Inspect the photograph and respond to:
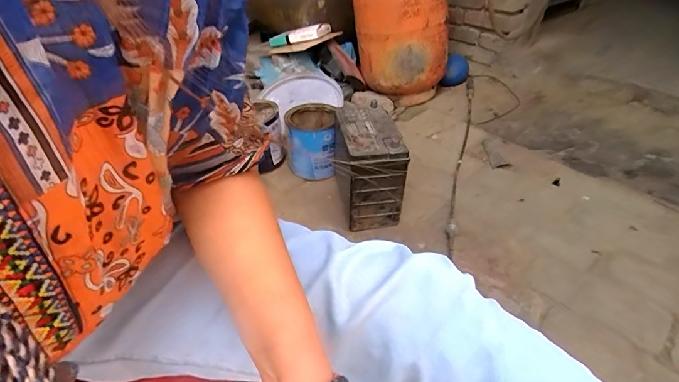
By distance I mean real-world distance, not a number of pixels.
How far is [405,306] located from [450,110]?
1.205 metres

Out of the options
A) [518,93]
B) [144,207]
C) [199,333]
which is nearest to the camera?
[144,207]

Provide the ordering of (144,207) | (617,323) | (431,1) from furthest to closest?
(431,1) → (617,323) → (144,207)

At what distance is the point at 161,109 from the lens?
236mm

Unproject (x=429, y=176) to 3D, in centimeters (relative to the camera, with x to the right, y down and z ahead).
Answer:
(25.2, -3.9, 105.4)

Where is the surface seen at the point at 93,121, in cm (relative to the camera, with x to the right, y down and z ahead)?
(-13.9, -3.9, 21.3)

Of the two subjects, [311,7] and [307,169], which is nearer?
[307,169]

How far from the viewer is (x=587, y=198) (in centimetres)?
95.4

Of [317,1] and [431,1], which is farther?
[317,1]

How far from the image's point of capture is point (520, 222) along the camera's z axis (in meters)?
0.884

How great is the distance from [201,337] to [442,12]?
1286 mm

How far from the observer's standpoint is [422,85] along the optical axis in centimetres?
137.8

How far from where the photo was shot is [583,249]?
2.663ft

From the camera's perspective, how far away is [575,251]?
2.676ft

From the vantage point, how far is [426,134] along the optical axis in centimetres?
125.4

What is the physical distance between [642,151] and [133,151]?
50.96 inches

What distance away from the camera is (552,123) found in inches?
46.38

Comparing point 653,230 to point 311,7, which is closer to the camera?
point 653,230

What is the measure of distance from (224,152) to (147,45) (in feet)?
0.372

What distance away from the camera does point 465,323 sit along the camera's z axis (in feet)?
1.097

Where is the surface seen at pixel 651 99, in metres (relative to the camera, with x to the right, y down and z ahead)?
(0.969, -0.284, 1.173)

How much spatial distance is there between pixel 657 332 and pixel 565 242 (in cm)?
23.4

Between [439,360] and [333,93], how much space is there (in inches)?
42.87
